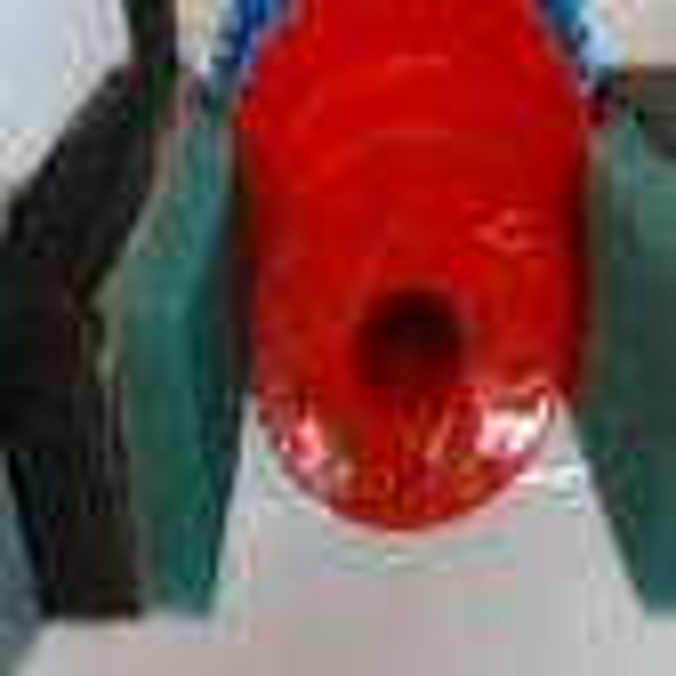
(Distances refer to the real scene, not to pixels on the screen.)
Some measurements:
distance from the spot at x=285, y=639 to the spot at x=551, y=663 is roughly 213 millimetres
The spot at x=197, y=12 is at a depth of 311 millimetres.
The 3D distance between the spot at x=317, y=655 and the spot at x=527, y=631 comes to 165 millimetres.
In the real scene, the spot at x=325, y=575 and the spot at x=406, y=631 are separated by 82 millimetres, point to point.
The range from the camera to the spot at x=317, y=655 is 438 millimetres.
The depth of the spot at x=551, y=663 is 431 millimetres.
